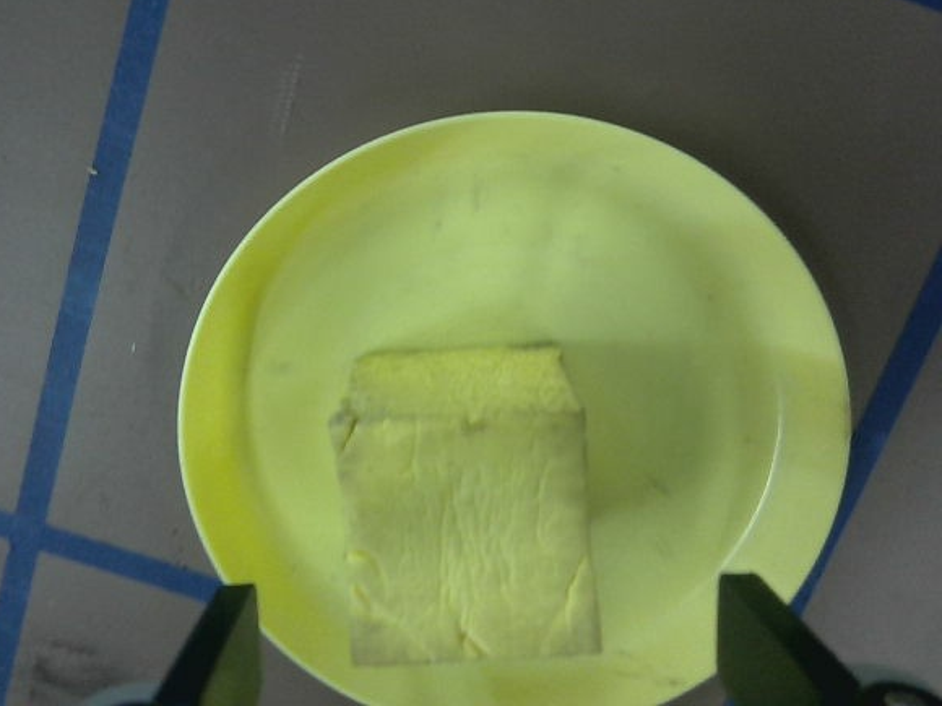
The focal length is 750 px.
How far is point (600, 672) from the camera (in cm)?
23.1
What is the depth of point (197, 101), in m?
0.21
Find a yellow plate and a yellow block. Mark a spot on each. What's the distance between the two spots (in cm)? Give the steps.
Yellow plate: pixel (684, 284), depth ≈ 21.1 cm
Yellow block: pixel (471, 512), depth ≈ 16.6 cm
Gap in the image plane ≈ 8.1 cm
Depth gap = 21.1 − 16.6 = 4.5 cm
Straight-line distance = √(gap in the image plane² + depth gap²) = √(8.1² + 4.5²) = 9.3 cm
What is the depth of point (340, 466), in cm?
16.6
